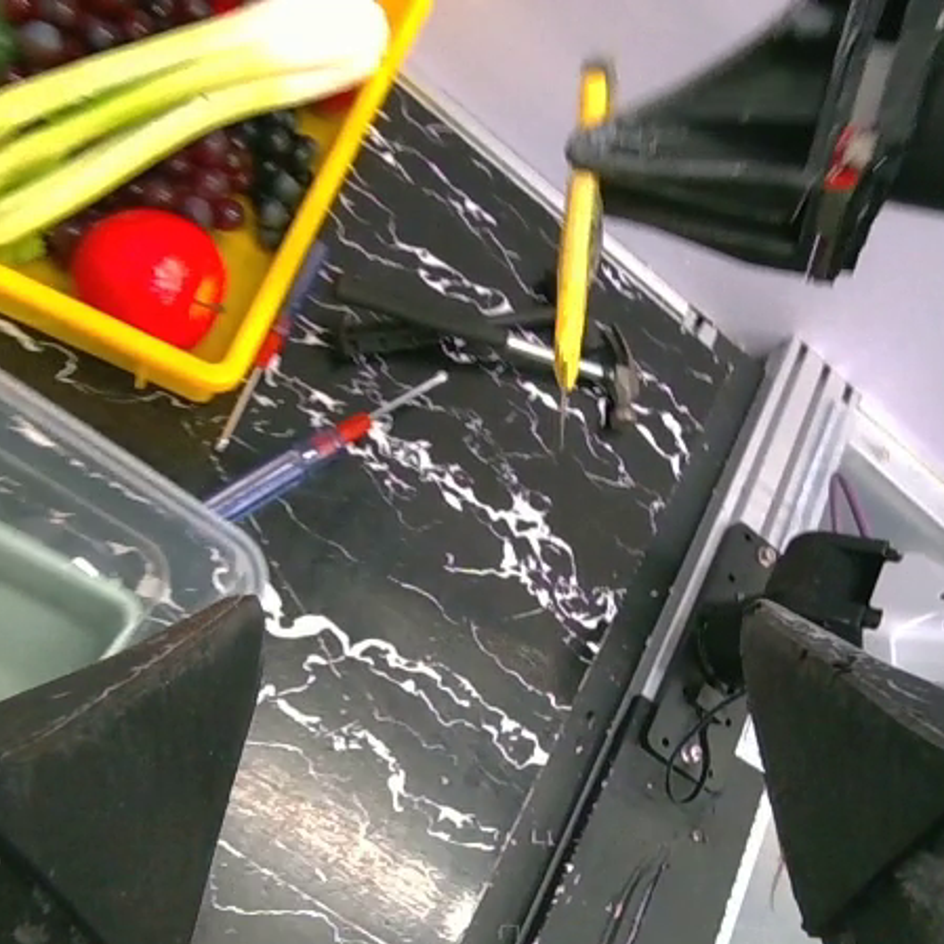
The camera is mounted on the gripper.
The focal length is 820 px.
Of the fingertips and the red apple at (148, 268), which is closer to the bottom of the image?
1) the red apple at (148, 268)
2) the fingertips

2) the fingertips

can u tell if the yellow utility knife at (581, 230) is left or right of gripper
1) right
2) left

1) right

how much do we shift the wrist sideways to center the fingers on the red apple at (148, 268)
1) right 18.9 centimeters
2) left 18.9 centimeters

2) left 18.9 centimeters

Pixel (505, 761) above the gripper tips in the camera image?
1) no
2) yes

1) no

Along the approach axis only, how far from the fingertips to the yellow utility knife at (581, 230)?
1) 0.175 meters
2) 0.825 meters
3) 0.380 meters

1) 0.175 meters

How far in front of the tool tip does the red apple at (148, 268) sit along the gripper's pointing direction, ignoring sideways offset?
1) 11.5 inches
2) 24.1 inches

1) 11.5 inches

